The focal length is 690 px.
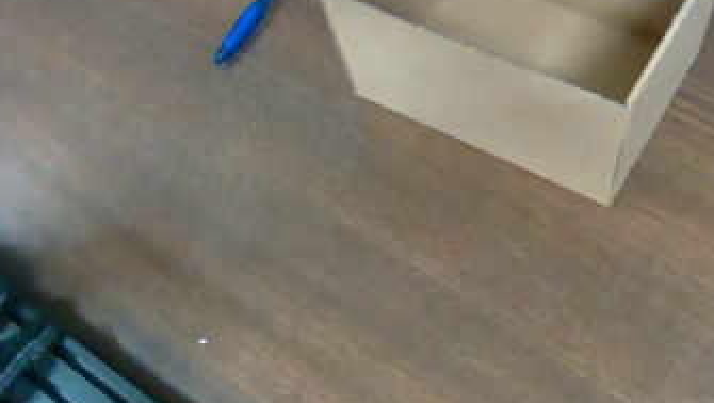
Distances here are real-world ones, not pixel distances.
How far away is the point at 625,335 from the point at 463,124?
164mm

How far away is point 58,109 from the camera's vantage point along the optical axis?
0.555m

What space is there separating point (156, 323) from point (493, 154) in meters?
0.239

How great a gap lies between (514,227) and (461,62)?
0.350ft

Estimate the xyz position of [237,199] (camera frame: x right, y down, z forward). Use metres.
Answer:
(-0.078, 0.000, 0.480)

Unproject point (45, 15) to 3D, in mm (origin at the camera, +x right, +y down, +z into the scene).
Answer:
(-246, -147, 608)

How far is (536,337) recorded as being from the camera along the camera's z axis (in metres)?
0.385

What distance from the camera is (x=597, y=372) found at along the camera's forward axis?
367mm

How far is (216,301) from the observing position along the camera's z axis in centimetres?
44.7

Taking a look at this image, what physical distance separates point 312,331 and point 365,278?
0.150ft

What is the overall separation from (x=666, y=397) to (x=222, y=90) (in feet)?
1.205

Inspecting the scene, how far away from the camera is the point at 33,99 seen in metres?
0.567

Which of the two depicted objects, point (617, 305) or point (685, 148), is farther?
point (685, 148)

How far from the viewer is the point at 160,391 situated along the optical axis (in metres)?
0.428

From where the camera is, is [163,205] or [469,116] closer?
[469,116]

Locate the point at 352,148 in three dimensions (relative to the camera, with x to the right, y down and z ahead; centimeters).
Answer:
(-0.1, -3.5, 47.7)

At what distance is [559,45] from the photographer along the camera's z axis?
0.478 metres

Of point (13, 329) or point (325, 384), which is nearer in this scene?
point (325, 384)

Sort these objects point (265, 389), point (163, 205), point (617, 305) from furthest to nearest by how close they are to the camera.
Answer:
point (163, 205) > point (265, 389) > point (617, 305)

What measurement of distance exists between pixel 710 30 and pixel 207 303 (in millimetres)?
380

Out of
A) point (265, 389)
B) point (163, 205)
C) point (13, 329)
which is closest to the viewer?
point (265, 389)

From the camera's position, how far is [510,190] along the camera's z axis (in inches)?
17.08

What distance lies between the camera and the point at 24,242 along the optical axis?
0.505m
